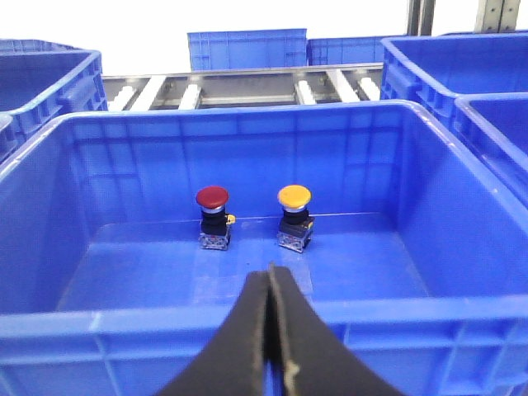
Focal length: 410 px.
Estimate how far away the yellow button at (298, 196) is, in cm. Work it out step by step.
Real size: about 3.7 cm
Edge pixels: (278, 196), (310, 196)
Size in pixels = 310 - 278 = 32 px
Depth = focal length * real size / size in pixels = 410 * 3.7 / 32 = 47.4 cm
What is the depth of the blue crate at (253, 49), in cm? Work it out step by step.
Real size: about 42.9 cm
Edge pixels: (189, 51), (305, 47)
Size in pixels = sqrt((305 - 189)^2 + (51 - 47)^2) = 116 px
Depth = focal length * real size / size in pixels = 410 * 42.9 / 116 = 151.6 cm
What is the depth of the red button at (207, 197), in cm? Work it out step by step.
Real size: about 3.7 cm
Edge pixels: (196, 197), (228, 197)
Size in pixels = 228 - 196 = 32 px
Depth = focal length * real size / size in pixels = 410 * 3.7 / 32 = 47.4 cm
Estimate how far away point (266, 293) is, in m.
0.097
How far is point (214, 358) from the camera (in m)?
0.072
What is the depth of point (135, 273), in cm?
48.8
